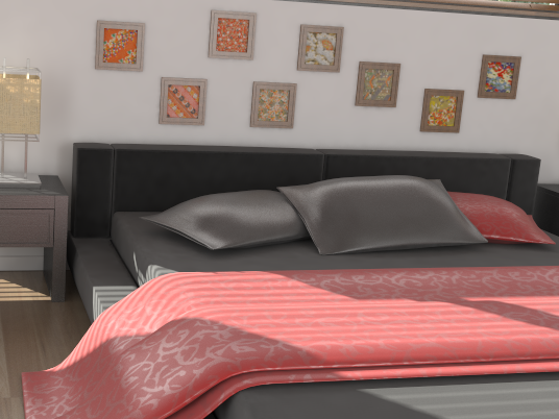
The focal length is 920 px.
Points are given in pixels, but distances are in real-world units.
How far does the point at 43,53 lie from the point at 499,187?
84.2 inches

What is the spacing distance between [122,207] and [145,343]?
1416 mm

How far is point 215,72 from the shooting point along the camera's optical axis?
3982 mm

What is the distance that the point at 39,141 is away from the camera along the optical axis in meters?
3.51

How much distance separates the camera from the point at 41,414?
2.54 m

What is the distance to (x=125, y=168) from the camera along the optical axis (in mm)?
3756

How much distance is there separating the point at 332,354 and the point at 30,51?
209 centimetres

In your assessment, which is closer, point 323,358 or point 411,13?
point 323,358

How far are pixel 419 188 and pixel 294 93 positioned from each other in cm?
79

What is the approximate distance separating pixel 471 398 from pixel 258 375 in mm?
502

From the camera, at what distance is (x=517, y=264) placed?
3475 mm

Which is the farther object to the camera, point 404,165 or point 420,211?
point 404,165

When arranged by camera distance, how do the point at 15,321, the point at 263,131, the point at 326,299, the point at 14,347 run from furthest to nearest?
the point at 263,131
the point at 15,321
the point at 14,347
the point at 326,299

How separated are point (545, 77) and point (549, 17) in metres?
0.46

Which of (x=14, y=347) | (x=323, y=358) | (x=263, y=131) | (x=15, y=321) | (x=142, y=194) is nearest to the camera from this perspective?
(x=323, y=358)

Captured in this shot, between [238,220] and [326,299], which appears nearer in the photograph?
[326,299]

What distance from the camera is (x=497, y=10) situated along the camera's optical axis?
4646 millimetres

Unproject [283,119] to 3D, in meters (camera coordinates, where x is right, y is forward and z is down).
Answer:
(0.01, 4.13, -0.40)

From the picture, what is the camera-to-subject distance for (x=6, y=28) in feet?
12.0

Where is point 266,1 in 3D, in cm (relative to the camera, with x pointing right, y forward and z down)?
(-6, 399, -90)

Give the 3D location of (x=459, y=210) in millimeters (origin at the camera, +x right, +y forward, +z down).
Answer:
(716, 3767, 2)

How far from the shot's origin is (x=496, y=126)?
4496mm

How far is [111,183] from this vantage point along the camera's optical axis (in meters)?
3.75
